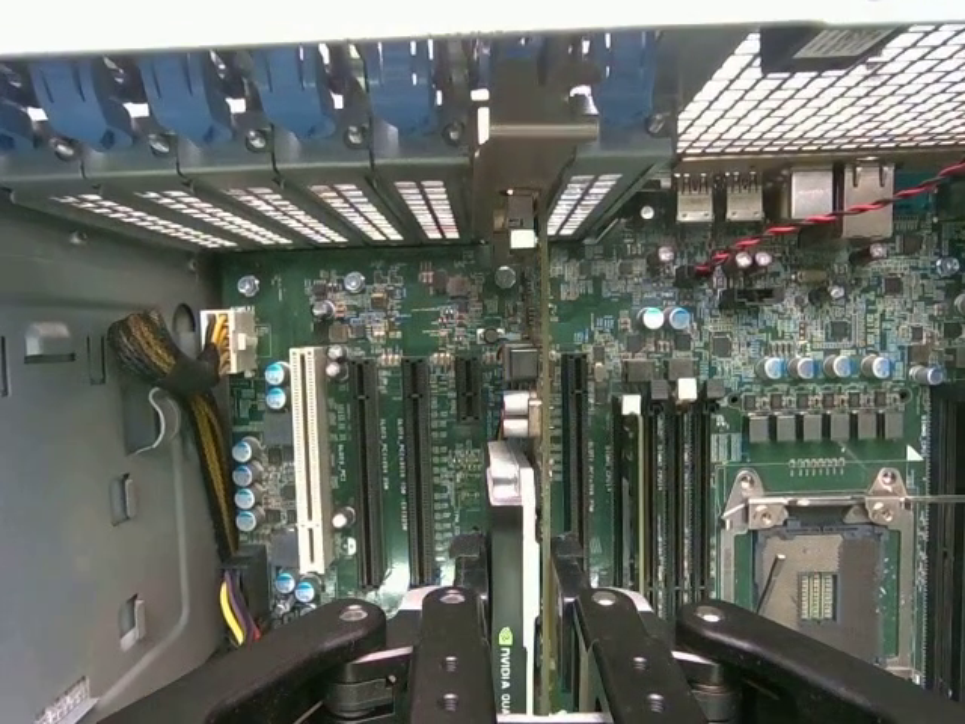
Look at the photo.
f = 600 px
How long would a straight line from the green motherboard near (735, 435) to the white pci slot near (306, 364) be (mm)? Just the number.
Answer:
166
